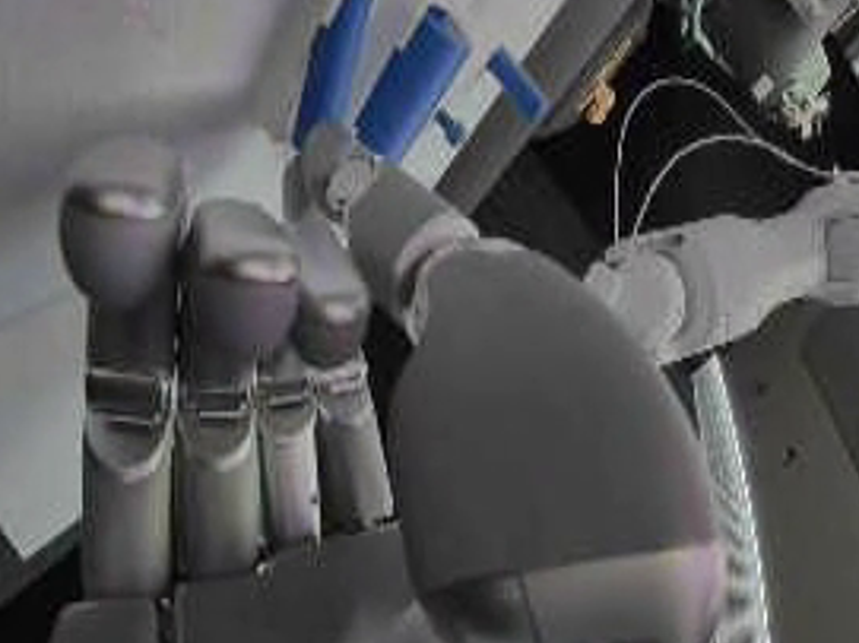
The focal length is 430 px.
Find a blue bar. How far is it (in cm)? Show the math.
Location: (419, 74)
Endpoints: (385, 67), (439, 100)
Size in the image = √((439 − 385)² + (100 − 67)²) = 63 px
Physical size ≈ 2.2 cm
Depth = focal length × physical size ÷ size in the image = 430 × 2.2 ÷ 63 = 15.0 cm
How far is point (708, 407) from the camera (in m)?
2.649
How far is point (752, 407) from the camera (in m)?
2.158
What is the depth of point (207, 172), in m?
0.136
